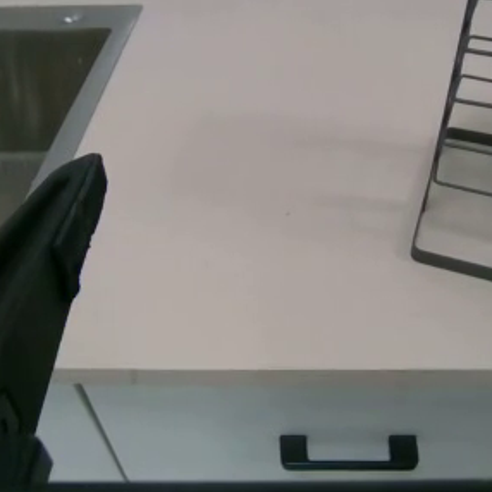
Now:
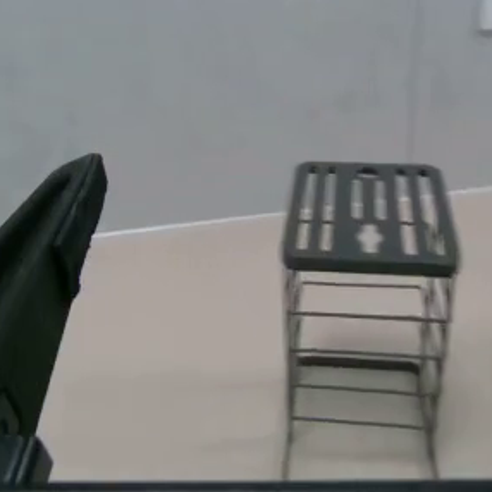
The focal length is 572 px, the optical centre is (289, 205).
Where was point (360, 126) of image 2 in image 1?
out of view
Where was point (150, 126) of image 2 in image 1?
out of view
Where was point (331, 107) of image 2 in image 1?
out of view
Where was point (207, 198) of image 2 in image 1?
out of view
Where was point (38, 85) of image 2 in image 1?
out of view
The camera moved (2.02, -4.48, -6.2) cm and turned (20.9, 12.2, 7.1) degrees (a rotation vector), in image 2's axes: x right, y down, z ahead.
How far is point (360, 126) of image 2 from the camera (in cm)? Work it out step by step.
Match in image 1: out of view, so can't triangulate
Depth by eye ≈ 87.0 cm
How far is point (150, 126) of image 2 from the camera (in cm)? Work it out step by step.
Match in image 1: out of view, so can't triangulate
Depth by eye ≈ 79.3 cm
